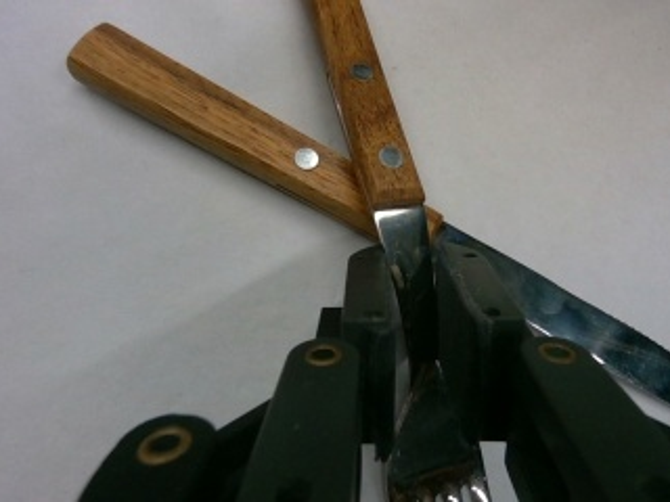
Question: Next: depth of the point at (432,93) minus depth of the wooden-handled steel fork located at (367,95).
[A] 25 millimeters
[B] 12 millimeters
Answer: [A]

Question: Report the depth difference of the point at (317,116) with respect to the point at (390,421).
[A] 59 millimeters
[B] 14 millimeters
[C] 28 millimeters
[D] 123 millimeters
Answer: [A]

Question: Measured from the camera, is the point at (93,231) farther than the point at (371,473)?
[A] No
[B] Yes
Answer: [B]

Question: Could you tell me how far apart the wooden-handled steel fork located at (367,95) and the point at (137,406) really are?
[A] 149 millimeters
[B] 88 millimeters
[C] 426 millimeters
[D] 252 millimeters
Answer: [B]

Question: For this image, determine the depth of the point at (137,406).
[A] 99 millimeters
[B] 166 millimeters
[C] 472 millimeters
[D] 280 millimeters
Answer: [A]

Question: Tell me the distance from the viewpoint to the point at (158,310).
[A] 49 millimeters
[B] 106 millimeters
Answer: [B]

